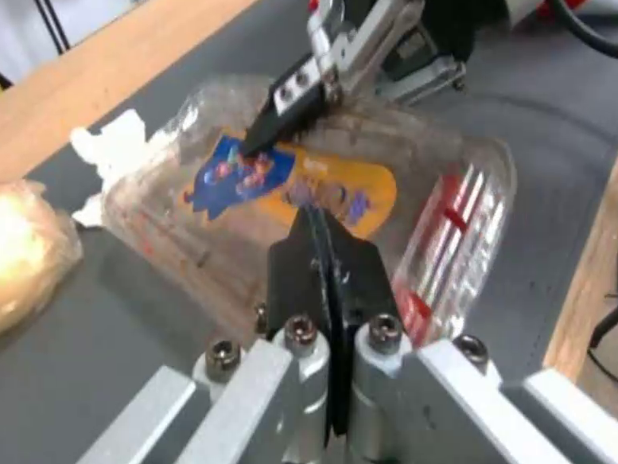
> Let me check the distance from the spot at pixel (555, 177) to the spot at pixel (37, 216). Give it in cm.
~29.3 cm
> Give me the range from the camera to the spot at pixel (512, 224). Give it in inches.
~7.8 in
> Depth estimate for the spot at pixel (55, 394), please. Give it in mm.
~183 mm
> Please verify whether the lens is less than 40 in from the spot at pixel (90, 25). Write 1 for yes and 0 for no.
0
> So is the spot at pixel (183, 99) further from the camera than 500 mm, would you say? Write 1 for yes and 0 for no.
0
